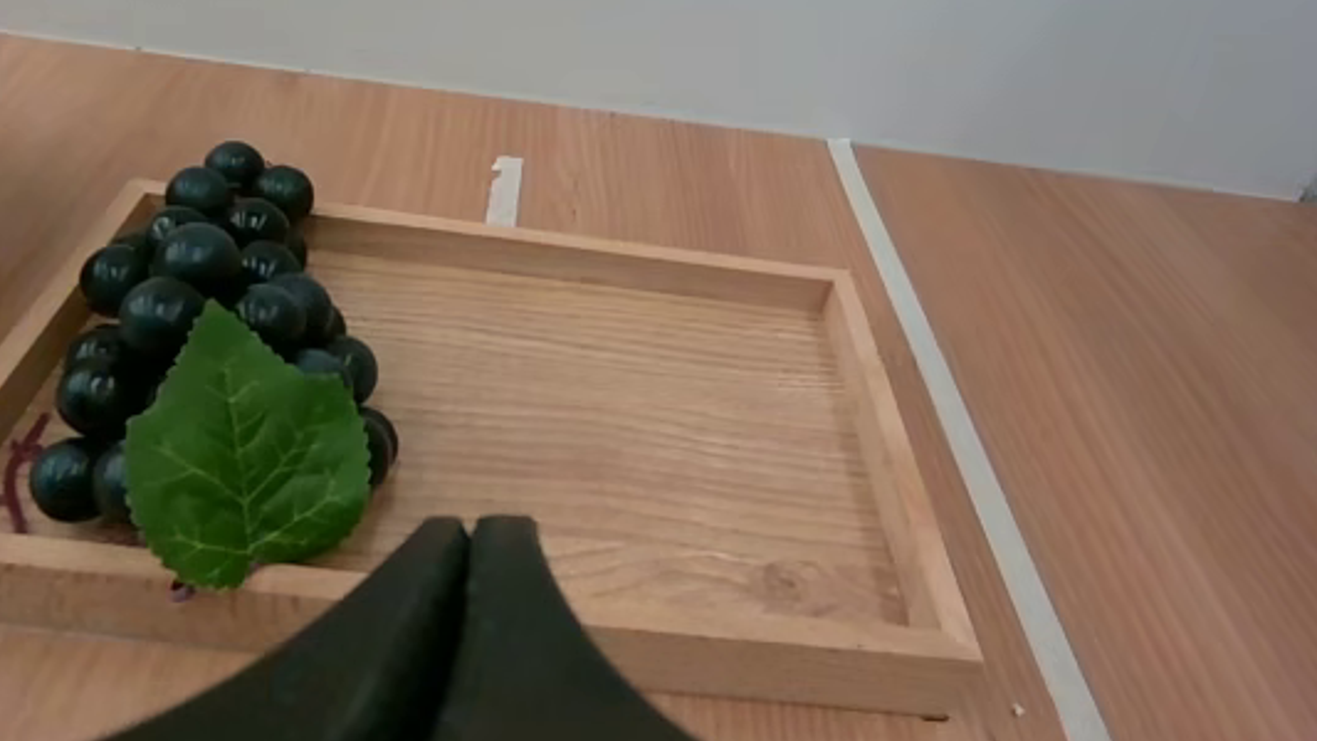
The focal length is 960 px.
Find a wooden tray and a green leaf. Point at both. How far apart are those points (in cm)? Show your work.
Wooden tray: pixel (688, 411), depth ≈ 30.3 cm
Green leaf: pixel (248, 448), depth ≈ 21.3 cm
Gap across the image ≈ 10.8 cm
Depth gap = 30.3 − 21.3 = 9.0 cm
Straight-line distance = √(gap across the image² + depth gap²) = √(10.8² + 9.0²) = 14.1 cm
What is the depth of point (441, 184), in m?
0.406
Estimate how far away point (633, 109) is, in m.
0.481
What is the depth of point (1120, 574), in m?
0.285
